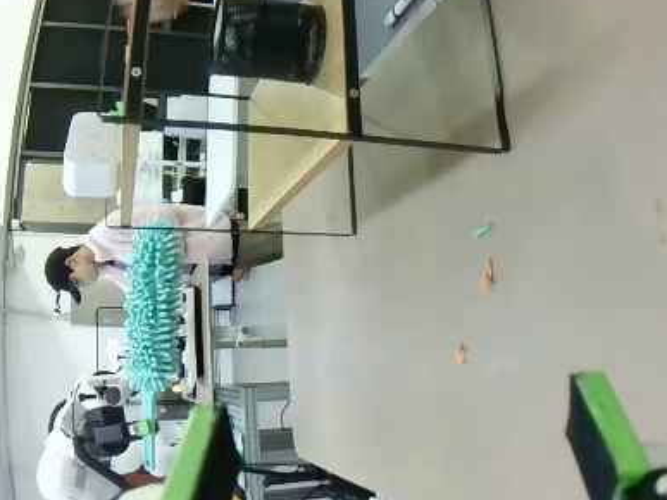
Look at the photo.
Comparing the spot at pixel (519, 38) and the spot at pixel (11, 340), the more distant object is the spot at pixel (11, 340).
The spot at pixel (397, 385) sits 78.7 centimetres from the camera.
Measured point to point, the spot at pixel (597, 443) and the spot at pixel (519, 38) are 49.9 centimetres apart.
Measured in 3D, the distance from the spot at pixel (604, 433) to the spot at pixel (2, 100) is 583.5 centimetres.
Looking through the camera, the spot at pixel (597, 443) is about 11.0 centimetres away.
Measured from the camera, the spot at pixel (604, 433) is 10.7 centimetres away.
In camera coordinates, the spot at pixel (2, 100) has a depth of 491.0 centimetres.
